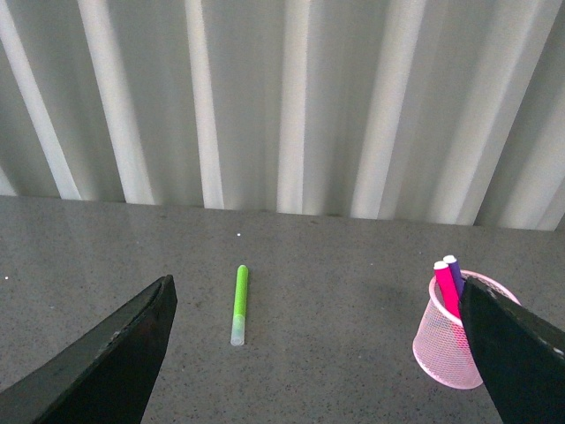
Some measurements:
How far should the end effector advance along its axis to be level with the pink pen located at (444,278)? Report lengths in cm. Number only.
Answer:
21.1
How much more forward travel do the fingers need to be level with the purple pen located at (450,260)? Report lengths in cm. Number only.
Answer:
22.5
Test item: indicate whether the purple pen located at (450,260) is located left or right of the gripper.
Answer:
right
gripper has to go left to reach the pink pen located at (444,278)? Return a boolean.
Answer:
false
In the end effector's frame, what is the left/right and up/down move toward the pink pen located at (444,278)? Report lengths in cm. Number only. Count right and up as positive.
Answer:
[16.3, -17.2]
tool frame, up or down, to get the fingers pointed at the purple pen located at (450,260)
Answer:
down
